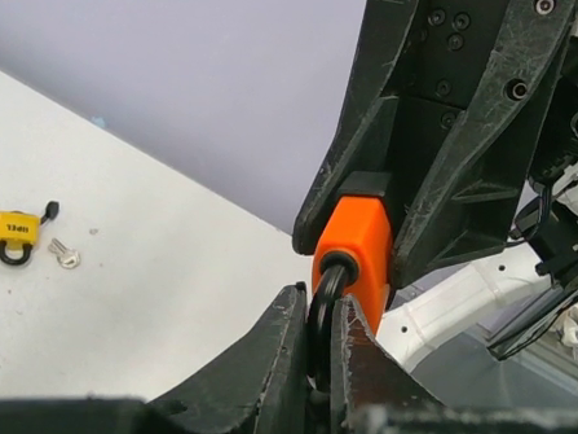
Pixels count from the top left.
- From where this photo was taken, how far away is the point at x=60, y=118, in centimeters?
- around 85.8 cm
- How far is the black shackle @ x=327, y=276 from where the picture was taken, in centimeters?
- around 14.6 cm
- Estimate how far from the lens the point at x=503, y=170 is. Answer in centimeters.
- around 20.0 cm
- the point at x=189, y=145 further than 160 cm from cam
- no
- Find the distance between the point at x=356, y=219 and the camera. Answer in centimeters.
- around 16.0 cm
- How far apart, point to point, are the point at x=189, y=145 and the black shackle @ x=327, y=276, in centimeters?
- around 78.9 cm
